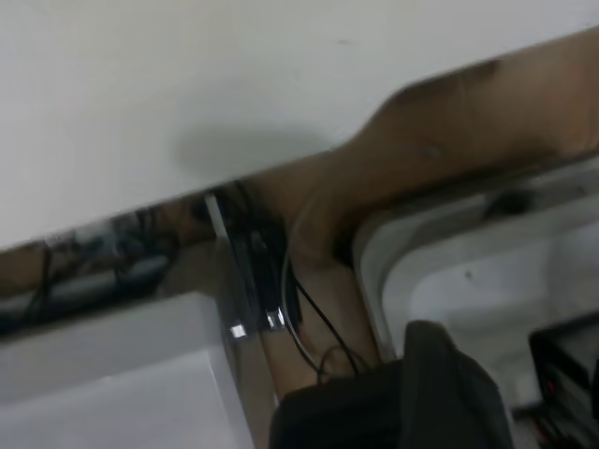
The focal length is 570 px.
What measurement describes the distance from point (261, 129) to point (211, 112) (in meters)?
0.035

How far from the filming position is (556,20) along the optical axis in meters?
0.380

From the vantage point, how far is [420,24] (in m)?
0.374

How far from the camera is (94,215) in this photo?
38.7 cm

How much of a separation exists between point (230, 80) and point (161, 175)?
7.8 centimetres

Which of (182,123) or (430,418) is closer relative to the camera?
(430,418)

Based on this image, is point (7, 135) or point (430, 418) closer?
point (430, 418)

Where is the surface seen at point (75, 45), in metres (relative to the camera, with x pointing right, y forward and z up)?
(-0.144, 0.362, 0.117)

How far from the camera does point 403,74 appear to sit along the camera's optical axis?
1.251ft

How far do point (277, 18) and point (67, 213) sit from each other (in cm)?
18.8

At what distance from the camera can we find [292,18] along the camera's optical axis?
14.46 inches

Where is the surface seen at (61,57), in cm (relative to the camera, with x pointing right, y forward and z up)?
(-15.3, 36.3, 10.9)

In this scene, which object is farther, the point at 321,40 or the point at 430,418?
the point at 321,40

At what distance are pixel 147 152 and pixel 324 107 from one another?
0.395 feet

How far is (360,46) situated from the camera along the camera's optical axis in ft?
1.228

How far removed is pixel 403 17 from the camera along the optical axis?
0.372 meters

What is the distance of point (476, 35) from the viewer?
0.378m

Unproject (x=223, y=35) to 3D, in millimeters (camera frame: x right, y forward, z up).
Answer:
(-53, 367, 125)

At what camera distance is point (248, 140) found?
0.382 m

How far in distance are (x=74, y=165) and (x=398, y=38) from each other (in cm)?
22.7

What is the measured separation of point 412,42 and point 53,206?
25.9cm
